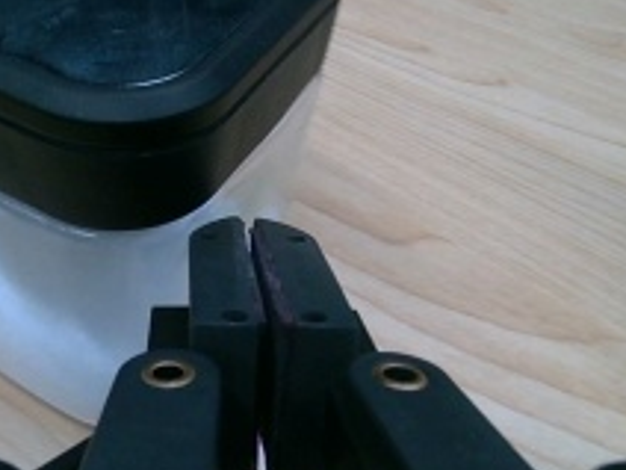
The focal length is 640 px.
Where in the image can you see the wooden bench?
[571, 175]

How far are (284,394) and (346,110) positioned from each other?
16.6 cm

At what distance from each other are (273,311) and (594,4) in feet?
0.979

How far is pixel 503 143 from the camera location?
235 millimetres

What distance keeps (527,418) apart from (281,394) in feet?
0.321

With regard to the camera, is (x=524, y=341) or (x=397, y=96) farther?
(x=397, y=96)

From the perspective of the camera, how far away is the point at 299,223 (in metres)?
0.189

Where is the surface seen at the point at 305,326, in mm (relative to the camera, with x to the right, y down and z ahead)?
(-1, 11, 79)

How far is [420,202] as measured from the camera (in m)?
0.205

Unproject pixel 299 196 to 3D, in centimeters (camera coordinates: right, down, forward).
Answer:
(-0.5, -1.1, 19.7)

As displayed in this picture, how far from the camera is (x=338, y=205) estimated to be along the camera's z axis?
197 mm

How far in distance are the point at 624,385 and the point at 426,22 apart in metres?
0.175

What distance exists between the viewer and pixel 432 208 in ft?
0.672

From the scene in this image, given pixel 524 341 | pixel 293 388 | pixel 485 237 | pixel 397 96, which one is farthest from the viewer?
pixel 397 96

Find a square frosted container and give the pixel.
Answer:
(72, 164)

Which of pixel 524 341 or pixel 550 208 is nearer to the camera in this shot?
pixel 524 341

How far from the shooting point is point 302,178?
0.665 ft

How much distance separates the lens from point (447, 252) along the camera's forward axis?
0.631ft

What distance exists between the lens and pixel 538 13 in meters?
0.311
